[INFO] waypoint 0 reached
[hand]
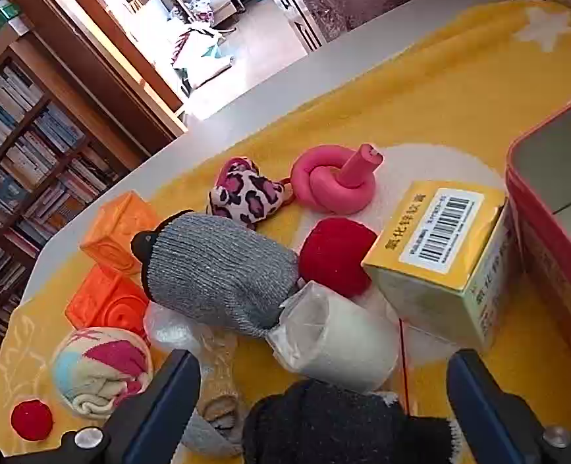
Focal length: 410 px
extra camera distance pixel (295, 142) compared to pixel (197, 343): 11.0 cm.
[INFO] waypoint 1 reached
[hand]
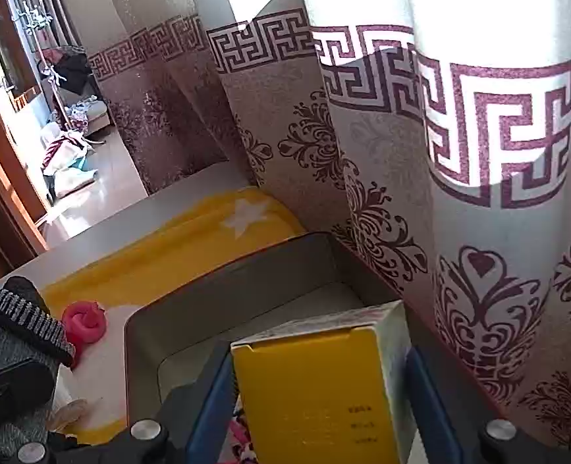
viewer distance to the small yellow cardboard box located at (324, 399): 9.9 cm.
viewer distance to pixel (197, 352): 31.9 cm.
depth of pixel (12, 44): 326.4 cm.
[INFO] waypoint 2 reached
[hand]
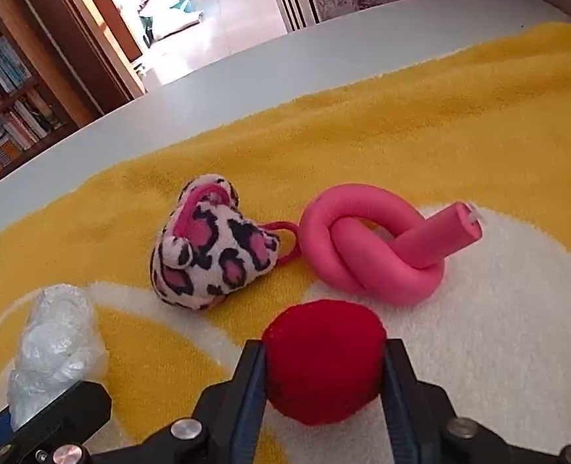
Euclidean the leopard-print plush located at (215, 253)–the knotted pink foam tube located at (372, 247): 6.0 cm.
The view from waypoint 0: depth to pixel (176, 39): 317.3 cm.
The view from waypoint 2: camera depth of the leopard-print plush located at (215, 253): 15.7 cm.
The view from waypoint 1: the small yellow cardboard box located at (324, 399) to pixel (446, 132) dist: 9.0 cm.
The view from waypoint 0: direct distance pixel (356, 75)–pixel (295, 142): 10.5 cm.
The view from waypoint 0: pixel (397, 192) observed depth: 23.6 cm.
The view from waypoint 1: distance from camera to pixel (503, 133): 10.6 cm.
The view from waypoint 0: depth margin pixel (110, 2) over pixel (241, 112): 191.3 cm.
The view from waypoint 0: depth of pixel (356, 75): 37.2 cm.
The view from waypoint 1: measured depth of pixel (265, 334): 12.2 cm.
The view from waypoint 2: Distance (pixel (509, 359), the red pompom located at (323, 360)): 7.0 cm.
